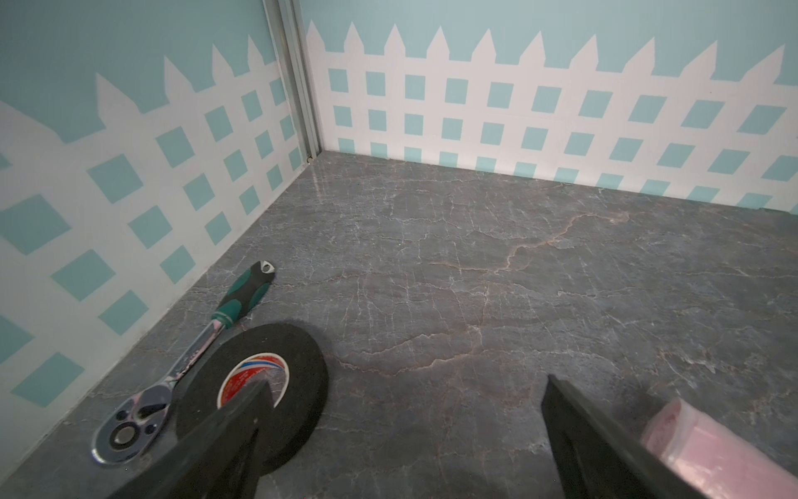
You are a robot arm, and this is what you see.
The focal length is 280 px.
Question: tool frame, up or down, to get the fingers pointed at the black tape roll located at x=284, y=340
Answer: down

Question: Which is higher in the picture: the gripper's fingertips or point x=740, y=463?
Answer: the gripper's fingertips

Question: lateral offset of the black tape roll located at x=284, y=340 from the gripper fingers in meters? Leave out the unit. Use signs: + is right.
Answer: -0.087

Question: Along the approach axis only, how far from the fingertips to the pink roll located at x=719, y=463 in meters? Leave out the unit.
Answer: 0.014

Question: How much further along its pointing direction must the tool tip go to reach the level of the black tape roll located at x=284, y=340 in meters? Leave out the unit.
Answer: 0.090

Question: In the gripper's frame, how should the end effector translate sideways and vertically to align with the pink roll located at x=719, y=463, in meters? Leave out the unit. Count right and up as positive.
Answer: +0.156, -0.066

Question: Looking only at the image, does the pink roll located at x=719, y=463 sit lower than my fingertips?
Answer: yes

